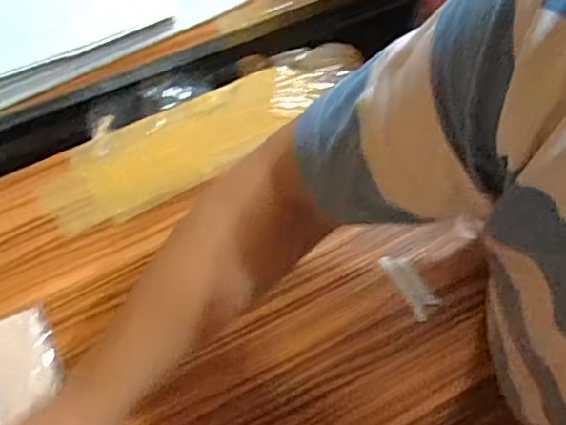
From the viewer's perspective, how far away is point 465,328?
23.20 inches

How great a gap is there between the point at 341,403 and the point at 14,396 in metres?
0.31

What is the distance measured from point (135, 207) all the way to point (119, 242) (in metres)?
0.04

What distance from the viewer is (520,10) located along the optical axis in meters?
0.22

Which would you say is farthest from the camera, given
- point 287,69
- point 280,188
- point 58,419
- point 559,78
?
point 287,69

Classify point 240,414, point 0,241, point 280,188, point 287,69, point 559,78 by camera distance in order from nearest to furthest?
point 559,78, point 280,188, point 240,414, point 0,241, point 287,69

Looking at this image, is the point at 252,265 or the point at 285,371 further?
the point at 285,371

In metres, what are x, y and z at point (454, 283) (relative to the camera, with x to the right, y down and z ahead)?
(0.179, 0.074, 0.600)

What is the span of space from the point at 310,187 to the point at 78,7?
0.53m

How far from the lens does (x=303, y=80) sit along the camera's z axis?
2.274 feet

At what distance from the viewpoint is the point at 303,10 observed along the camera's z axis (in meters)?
0.76

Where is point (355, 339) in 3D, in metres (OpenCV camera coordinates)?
(0.074, 0.130, 0.589)

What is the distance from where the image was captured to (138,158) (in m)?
0.65

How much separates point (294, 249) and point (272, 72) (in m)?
0.34

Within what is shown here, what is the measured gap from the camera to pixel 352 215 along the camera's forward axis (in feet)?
1.32

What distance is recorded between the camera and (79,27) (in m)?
0.77

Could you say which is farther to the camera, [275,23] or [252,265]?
[275,23]

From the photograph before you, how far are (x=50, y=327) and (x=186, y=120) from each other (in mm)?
270

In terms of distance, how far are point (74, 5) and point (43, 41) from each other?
2.52 inches

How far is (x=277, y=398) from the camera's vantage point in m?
0.56

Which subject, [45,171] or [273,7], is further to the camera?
[273,7]

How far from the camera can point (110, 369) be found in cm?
44.1

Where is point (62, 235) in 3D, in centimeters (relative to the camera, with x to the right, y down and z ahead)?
(-23.6, 2.5, 61.8)
